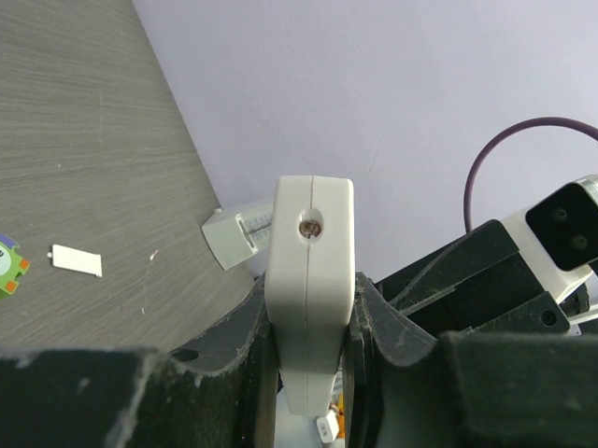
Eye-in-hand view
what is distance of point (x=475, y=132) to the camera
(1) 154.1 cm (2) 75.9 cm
2
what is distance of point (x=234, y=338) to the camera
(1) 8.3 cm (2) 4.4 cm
1
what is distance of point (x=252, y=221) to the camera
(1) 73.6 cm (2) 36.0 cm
1
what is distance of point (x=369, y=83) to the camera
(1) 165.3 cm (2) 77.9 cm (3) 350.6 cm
2
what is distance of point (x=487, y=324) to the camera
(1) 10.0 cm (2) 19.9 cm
2
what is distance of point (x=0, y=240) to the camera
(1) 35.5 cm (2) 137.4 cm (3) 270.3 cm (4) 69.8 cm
1
